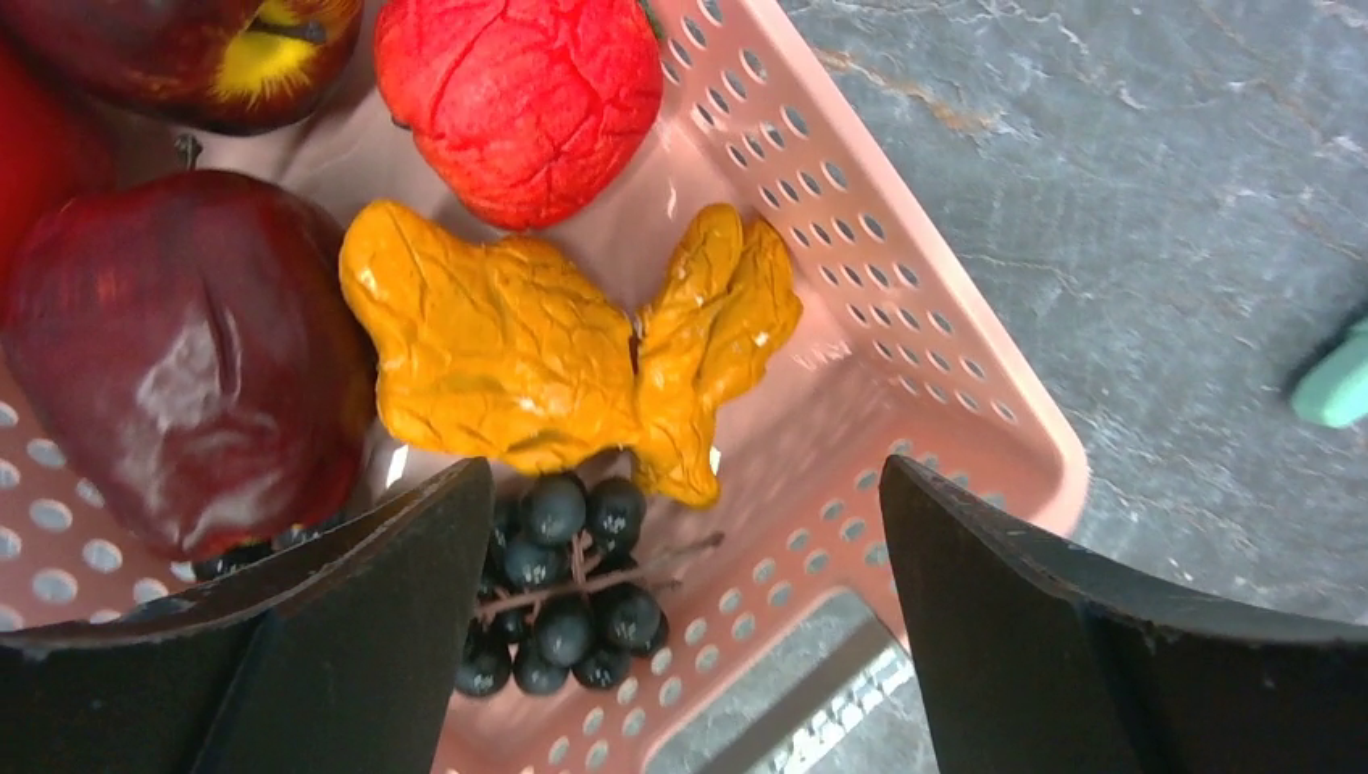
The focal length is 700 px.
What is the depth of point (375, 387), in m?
0.171
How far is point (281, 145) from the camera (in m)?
0.192
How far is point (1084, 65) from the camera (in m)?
0.236
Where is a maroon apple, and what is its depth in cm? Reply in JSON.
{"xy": [192, 358], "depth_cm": 13.7}
